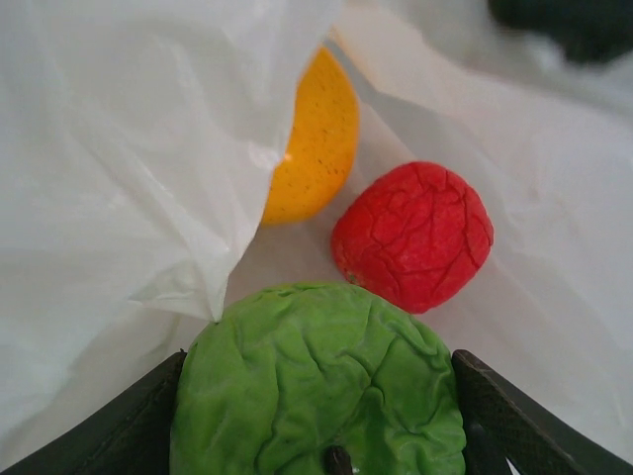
what is distance of the wrinkled green fruit seen at [316, 366] to the camera
I need it in cm.
Answer: 7.0 centimeters
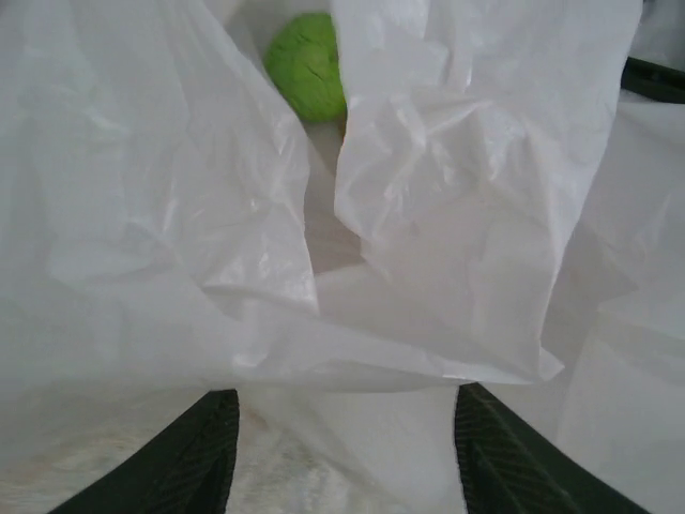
what is distance of point [515, 472] to the camera
I need it in cm.
Answer: 6.5 centimeters
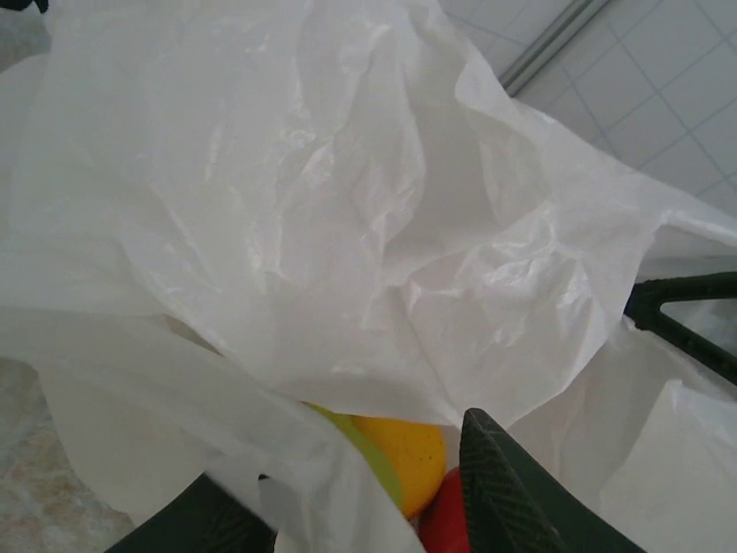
what is distance of point [105, 510] to the camera
I need it in cm.
Answer: 23.1 centimeters
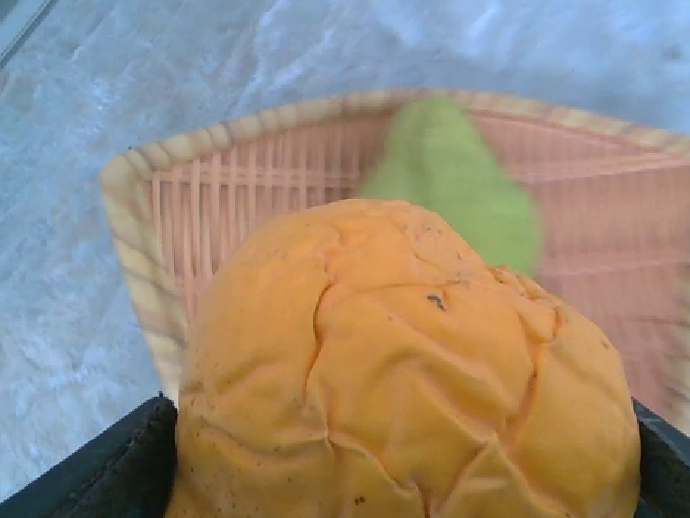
what is distance of point [112, 174] to the camera
I need it in cm.
Answer: 18.5 centimeters
